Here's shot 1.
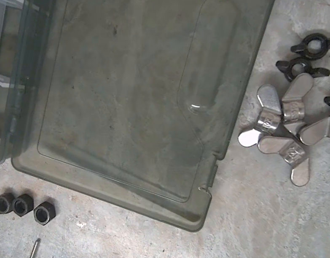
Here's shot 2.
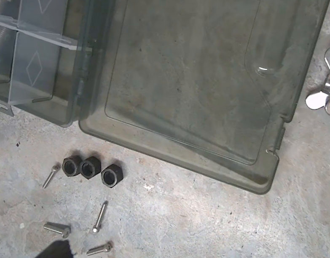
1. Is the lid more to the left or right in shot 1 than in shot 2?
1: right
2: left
2
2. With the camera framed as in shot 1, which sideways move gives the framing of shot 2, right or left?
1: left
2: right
1
